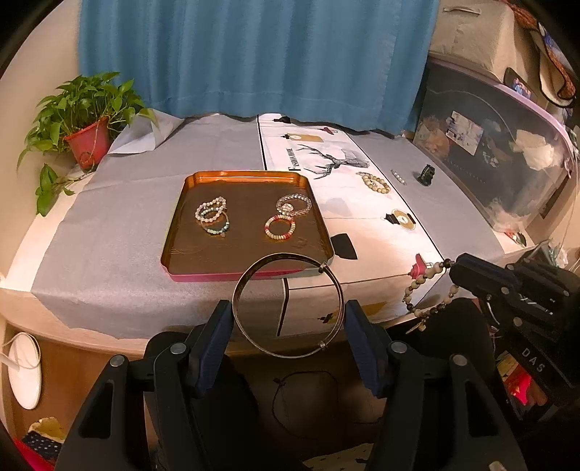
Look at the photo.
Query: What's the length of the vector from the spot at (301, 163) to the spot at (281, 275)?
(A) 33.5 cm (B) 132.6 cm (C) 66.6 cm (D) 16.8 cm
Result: A
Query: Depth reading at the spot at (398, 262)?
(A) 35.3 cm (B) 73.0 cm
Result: A
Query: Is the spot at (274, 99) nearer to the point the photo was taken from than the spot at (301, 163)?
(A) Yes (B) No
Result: B
